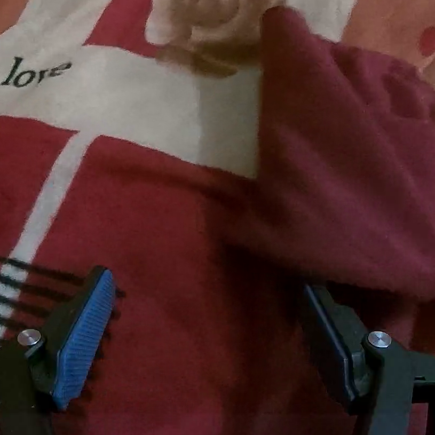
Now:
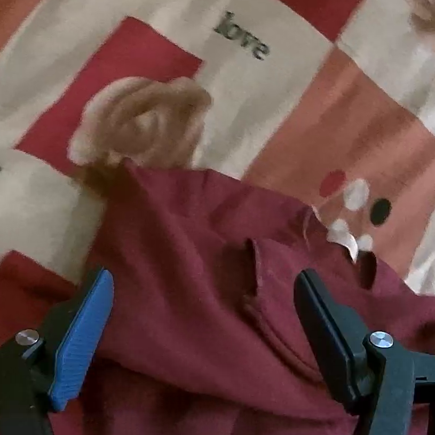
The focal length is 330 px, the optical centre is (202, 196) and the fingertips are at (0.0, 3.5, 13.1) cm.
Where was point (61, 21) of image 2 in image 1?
out of view
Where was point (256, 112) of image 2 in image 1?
out of view
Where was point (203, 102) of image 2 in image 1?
out of view
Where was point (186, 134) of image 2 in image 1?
out of view
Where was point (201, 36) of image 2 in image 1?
out of view
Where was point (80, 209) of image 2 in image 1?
[172, 84]
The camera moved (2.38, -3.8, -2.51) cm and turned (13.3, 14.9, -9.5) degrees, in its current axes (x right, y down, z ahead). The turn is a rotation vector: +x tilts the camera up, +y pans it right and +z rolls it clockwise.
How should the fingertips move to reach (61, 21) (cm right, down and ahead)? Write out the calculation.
Match in image 1: out of view, so can't triangulate
Estimated depth ≈ 23.7 cm
Right of the camera ≈ -12.3 cm
Down from the camera ≈ -15.1 cm
From the fingertips = (right, down, depth) - fingertips = (-12.3, -15.1, 23.7) - (0.0, 3.5, 13.1) = (-12.3, -18.6, 10.6) cm
Between the fingers? no
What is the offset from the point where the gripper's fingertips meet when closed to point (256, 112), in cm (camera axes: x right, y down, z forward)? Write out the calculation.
Match in image 1: out of view, so can't triangulate
Estimated depth ≈ 29.6 cm
Right of the camera ≈ 5.0 cm
Down from the camera ≈ -7.8 cm
From the fingertips = (right, down, depth) - fingertips = (5.0, -7.8, 29.6) - (0.0, 3.5, 13.1) = (5.0, -11.3, 16.5) cm
Between the fingers? no
